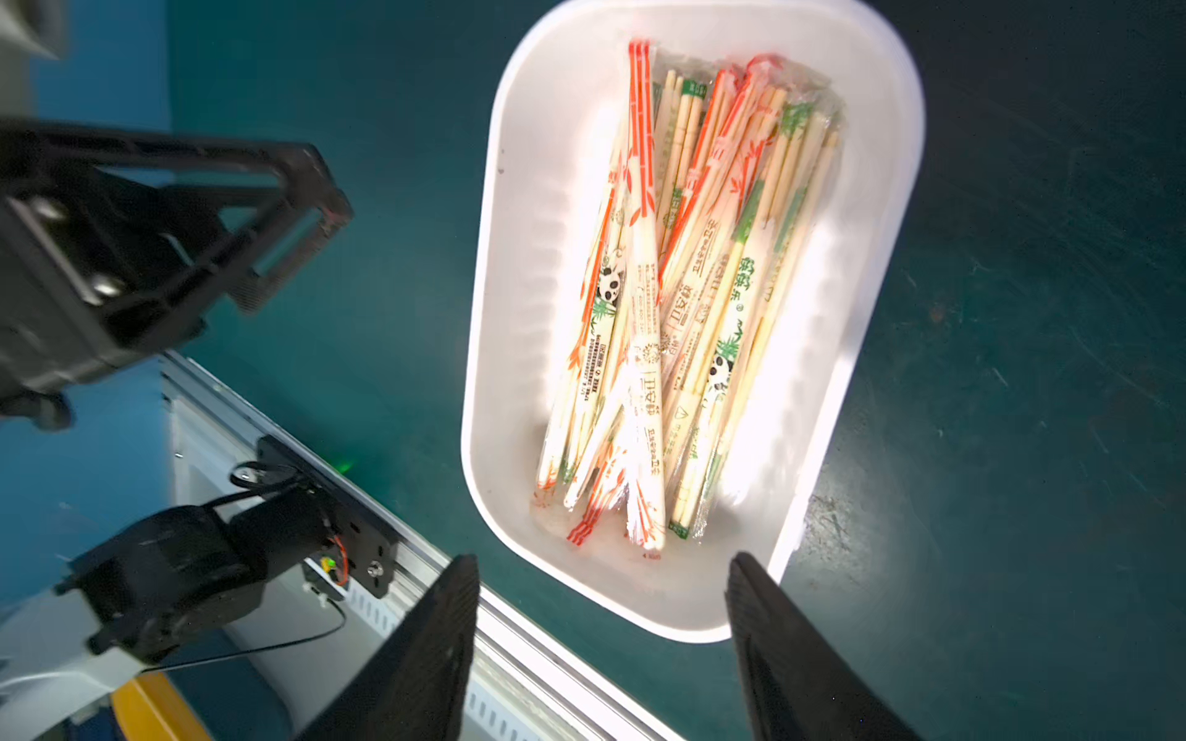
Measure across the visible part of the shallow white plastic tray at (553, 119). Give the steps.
Physical span: about 16.2 cm
Opposite edges: (480, 229), (858, 349)
Apparent span = sqrt((858 - 480)^2 + (349 - 229)^2) = 397 px
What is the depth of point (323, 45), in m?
0.31
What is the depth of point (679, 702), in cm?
27.1
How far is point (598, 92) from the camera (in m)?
0.21
